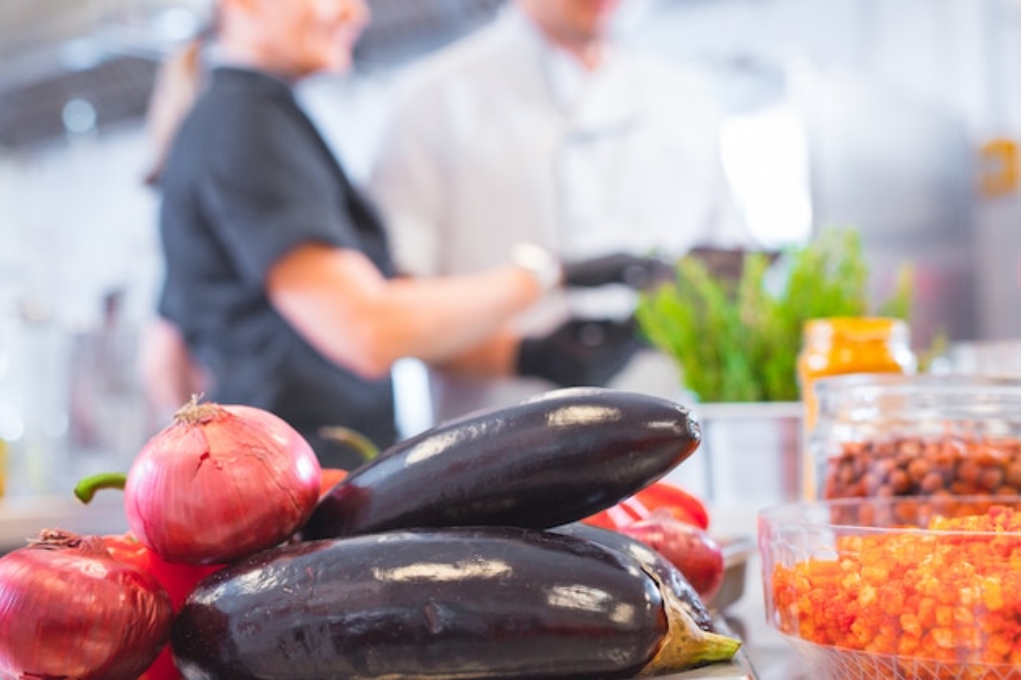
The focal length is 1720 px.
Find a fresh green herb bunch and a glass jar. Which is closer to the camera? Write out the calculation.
Fresh green herb bunch: pixel (760, 313), depth ≈ 130.6 cm
Glass jar: pixel (847, 359), depth ≈ 111.5 cm
Depths: 111.5 < 130.6
Answer: glass jar
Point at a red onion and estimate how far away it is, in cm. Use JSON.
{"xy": [220, 485], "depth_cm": 71.2}
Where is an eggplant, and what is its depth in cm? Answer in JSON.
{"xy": [436, 610], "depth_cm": 68.0}
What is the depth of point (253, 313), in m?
1.66
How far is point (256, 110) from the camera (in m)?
1.57
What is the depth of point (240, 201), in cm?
154.4
